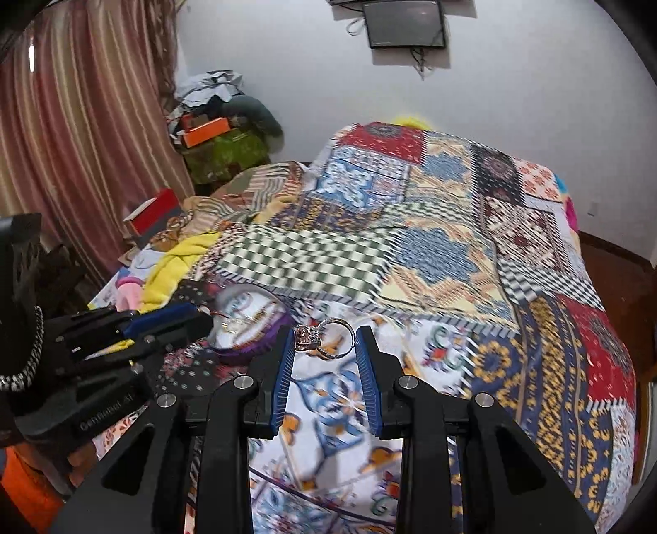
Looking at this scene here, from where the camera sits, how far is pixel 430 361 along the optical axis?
22.3 centimetres

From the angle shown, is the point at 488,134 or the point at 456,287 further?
the point at 488,134

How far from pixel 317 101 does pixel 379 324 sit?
60.16 inches

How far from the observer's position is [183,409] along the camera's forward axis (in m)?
0.062

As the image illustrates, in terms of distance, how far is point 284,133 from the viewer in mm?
1584

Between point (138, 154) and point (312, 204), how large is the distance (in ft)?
5.097

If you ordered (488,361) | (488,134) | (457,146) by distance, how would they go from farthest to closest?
(488,134)
(457,146)
(488,361)

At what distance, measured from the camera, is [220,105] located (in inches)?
48.12

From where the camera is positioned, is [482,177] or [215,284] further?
[482,177]

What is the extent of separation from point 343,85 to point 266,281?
138.0cm

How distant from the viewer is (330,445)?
0.609 ft

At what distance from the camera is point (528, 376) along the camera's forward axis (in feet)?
0.553

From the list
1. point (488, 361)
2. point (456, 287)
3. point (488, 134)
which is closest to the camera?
point (488, 361)

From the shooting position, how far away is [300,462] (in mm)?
174

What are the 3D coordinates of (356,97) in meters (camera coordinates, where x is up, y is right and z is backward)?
(0.974, 0.167, -1.230)

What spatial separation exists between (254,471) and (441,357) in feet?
0.678

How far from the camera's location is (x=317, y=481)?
0.522 ft

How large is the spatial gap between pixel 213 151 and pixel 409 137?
3.929ft

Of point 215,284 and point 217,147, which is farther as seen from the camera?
point 217,147

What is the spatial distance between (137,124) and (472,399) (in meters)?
2.002

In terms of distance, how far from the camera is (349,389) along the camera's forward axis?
229 millimetres

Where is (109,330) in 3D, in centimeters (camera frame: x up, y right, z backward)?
(-4.2, -14.6, -12.1)

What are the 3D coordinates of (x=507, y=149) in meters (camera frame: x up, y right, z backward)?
(0.646, 0.986, -1.039)
